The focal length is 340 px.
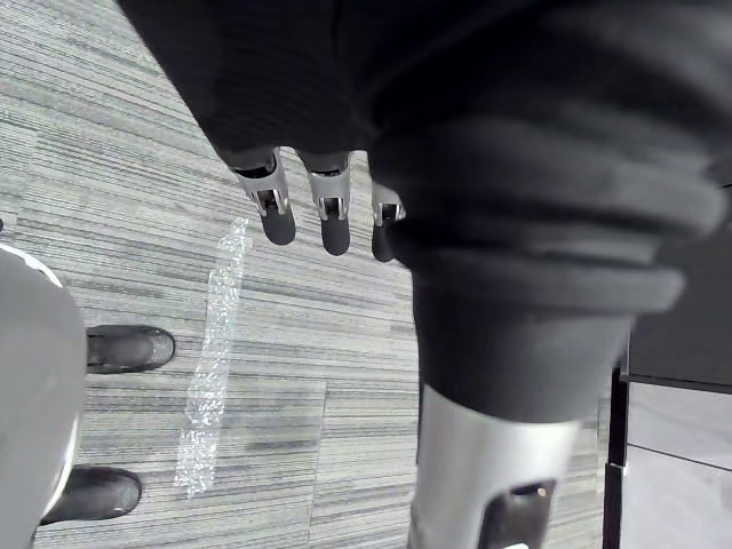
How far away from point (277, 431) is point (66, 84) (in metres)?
0.61

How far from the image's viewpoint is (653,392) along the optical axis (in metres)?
1.07

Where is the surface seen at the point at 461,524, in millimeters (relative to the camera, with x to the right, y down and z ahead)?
(17, 46, 67)

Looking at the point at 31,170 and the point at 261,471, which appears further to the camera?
the point at 261,471

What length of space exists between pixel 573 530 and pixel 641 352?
689mm

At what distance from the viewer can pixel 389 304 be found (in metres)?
0.74

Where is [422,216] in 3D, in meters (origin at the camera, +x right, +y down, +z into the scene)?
(0.008, -0.012, 0.061)

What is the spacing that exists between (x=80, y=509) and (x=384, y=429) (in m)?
0.49

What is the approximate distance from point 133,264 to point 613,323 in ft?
1.98

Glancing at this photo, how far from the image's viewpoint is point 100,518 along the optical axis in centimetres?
46.3

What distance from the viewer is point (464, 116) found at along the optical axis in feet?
0.16

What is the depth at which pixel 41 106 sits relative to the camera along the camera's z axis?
46.4 centimetres

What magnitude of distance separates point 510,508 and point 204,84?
0.10m

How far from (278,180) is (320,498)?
26.26 inches

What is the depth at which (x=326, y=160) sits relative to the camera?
11.6 cm

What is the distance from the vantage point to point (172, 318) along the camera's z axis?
20.91 inches

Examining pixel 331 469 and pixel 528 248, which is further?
pixel 331 469

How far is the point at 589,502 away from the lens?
111.3 cm

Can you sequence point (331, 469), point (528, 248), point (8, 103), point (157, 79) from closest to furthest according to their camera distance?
point (528, 248), point (8, 103), point (157, 79), point (331, 469)

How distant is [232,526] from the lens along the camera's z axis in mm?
562

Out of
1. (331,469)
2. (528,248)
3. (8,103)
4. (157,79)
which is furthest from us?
(331,469)

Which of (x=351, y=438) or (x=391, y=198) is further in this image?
(x=351, y=438)

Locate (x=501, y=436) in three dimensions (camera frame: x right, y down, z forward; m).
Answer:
(0.022, 0.026, 0.061)
